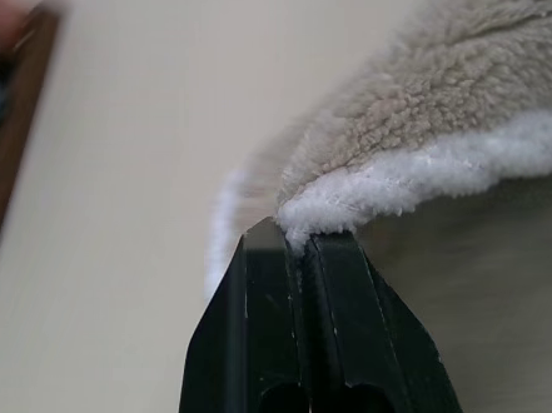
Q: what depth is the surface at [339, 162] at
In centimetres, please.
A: 8.2 centimetres.
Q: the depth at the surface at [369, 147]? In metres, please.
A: Estimated at 0.080 metres.
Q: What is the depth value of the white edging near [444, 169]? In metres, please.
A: Estimated at 0.074 metres.
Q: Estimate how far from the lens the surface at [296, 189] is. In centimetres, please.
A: The camera is 8.4 centimetres from the surface at [296, 189].
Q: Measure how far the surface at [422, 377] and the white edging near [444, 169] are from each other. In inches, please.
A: Roughly 1.2 inches in a straight line.
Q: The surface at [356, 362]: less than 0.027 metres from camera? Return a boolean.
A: false
